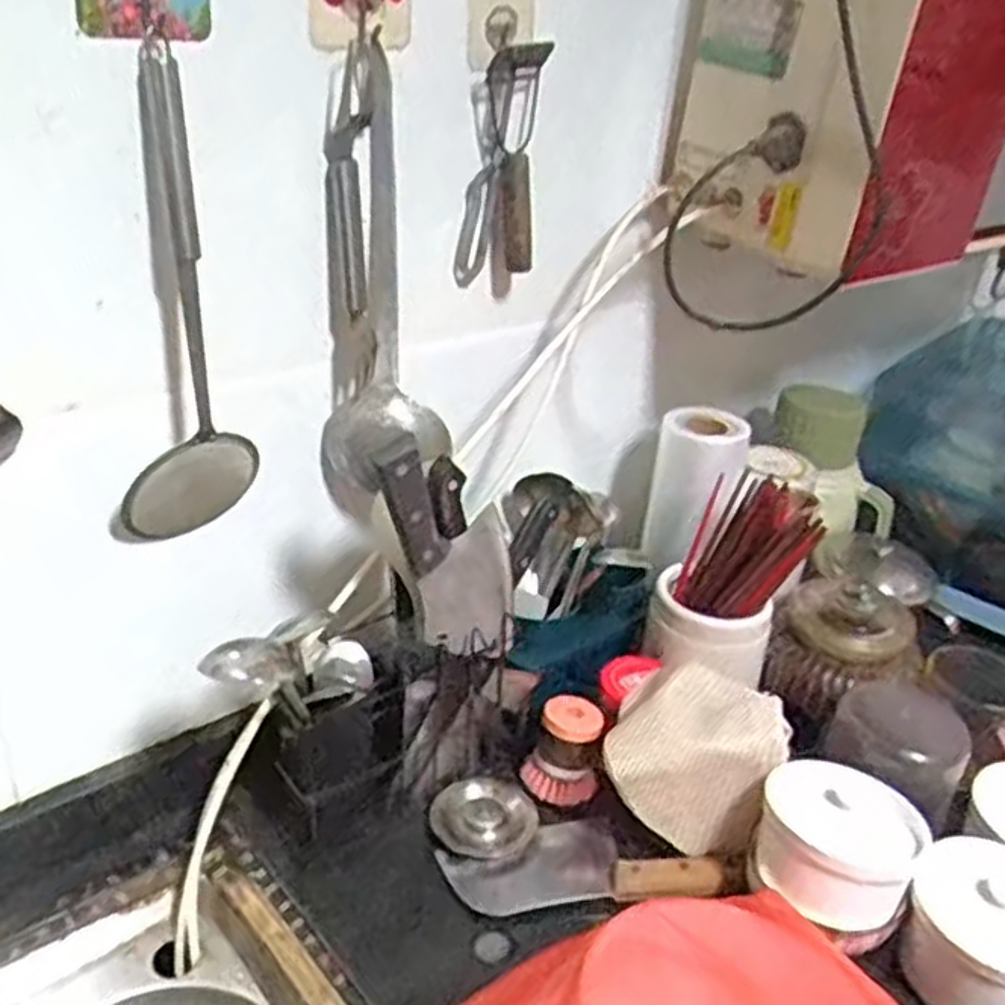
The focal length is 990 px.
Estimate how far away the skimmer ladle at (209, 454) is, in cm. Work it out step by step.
Edge pixels: (165, 40), (137, 543)
Physical size ≈ 30.5 cm
Apparent size = √((165 - 137)² + (543 - 40)²) = 504 px
Distance = focal length · physical size / apparent size = 990 · 30.5 / 504 = 59.9 cm
